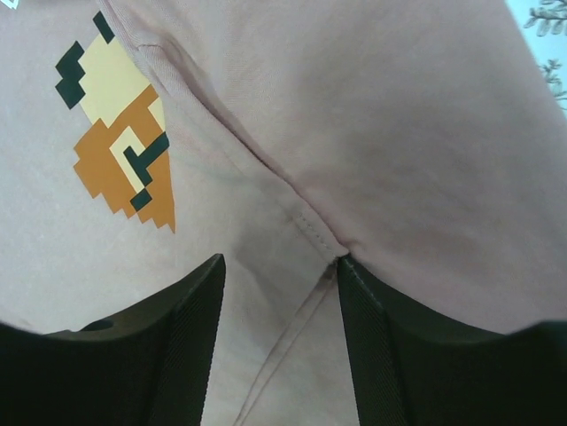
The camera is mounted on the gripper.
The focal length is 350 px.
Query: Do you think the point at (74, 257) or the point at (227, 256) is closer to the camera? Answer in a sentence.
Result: Depth-wise, of the point at (74, 257) and the point at (227, 256), the nearer is the point at (227, 256).
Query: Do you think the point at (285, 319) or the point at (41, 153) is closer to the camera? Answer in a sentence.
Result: Depth-wise, of the point at (285, 319) and the point at (41, 153), the nearer is the point at (285, 319).
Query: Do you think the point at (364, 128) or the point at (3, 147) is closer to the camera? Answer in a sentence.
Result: Depth-wise, of the point at (364, 128) and the point at (3, 147), the nearer is the point at (364, 128).
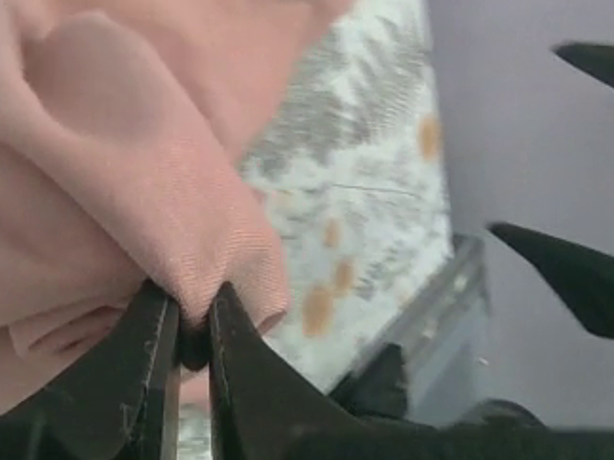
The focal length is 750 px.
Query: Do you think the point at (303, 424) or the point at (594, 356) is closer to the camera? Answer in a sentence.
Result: Depth-wise, of the point at (303, 424) and the point at (594, 356), the nearer is the point at (303, 424).
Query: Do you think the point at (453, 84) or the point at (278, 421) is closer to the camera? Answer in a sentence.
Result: Depth-wise, of the point at (453, 84) and the point at (278, 421), the nearer is the point at (278, 421).
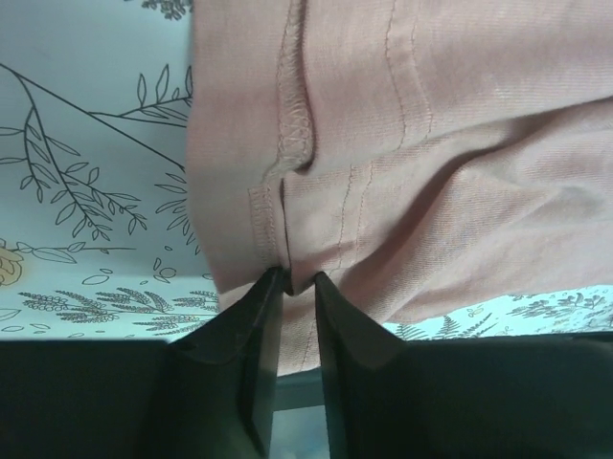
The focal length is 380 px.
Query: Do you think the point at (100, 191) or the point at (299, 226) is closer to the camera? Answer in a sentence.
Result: Depth-wise, of the point at (100, 191) and the point at (299, 226), the nearer is the point at (100, 191).
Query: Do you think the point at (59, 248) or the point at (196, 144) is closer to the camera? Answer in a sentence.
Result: Depth-wise, of the point at (59, 248) and the point at (196, 144), the nearer is the point at (196, 144).
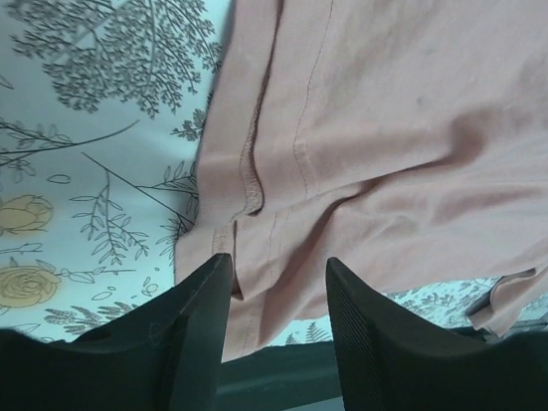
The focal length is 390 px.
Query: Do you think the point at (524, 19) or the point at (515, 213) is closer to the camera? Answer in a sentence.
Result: Depth-wise, of the point at (524, 19) and the point at (515, 213), the nearer is the point at (524, 19).
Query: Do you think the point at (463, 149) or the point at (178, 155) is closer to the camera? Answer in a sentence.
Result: Depth-wise, of the point at (463, 149) and the point at (178, 155), the nearer is the point at (178, 155).
